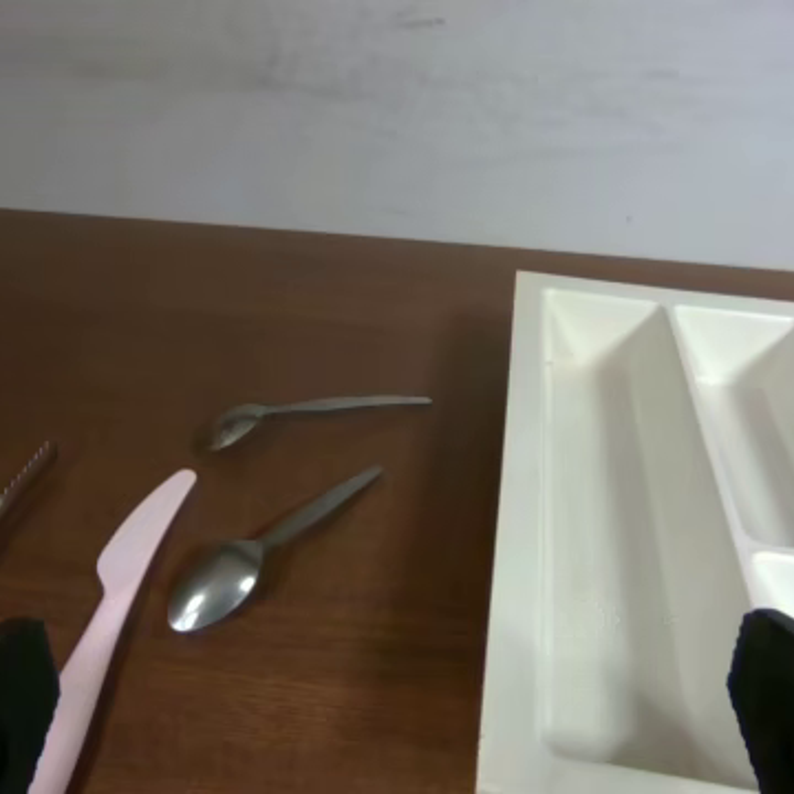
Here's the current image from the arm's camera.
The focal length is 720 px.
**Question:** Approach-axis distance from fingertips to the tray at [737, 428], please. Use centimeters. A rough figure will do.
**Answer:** It's 30 centimeters.

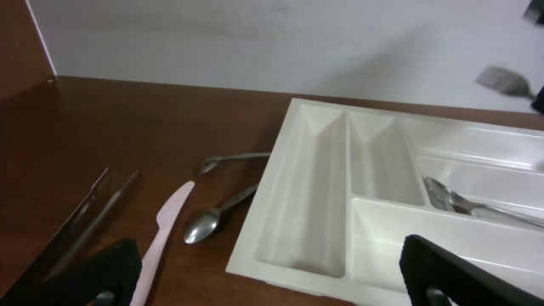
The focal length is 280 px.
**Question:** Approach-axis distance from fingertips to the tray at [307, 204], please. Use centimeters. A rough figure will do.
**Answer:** It's 21 centimeters.

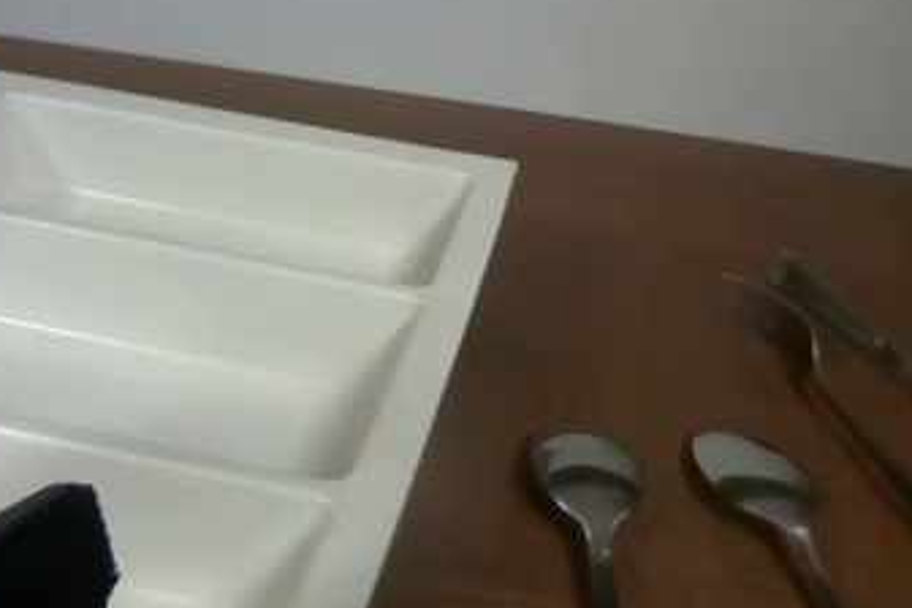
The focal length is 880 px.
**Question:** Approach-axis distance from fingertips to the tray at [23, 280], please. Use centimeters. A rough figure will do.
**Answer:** It's 24 centimeters.

